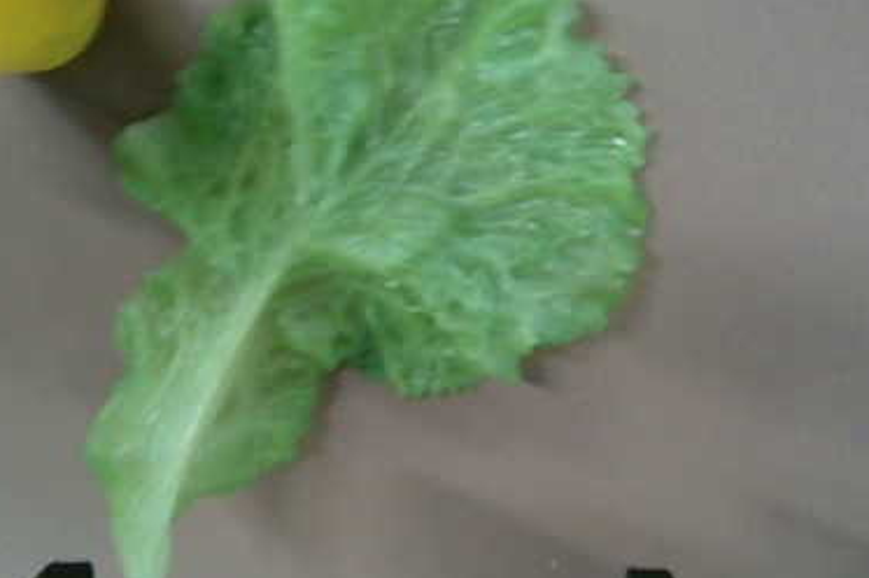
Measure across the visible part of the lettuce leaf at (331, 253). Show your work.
Real size ≈ 10.4 cm
Edge pixels: (205, 40), (415, 395)
Apparent size = √((415 - 205)² + (395 - 40)²) = 412 px
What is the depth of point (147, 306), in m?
0.225
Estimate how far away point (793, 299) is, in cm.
20.0
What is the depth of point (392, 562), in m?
0.248
